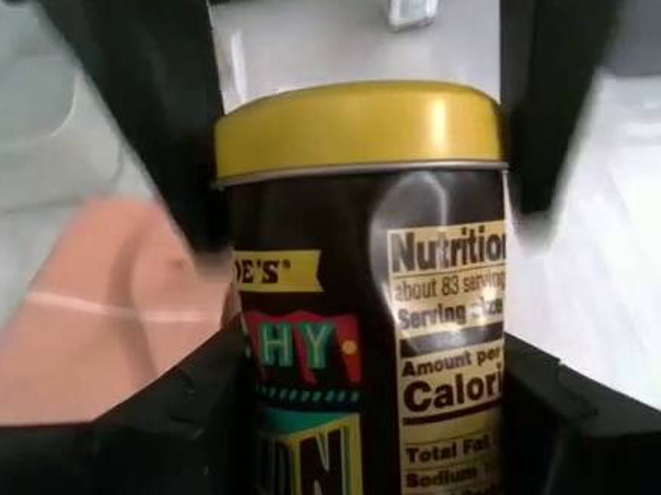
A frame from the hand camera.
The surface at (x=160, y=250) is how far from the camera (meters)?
0.319 m

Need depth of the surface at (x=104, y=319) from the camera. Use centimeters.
31.2 cm

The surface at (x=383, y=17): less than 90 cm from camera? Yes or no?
yes

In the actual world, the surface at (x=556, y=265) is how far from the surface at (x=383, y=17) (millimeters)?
277 mm

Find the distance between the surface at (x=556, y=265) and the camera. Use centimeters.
33.6 cm

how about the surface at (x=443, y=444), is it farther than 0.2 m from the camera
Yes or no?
no

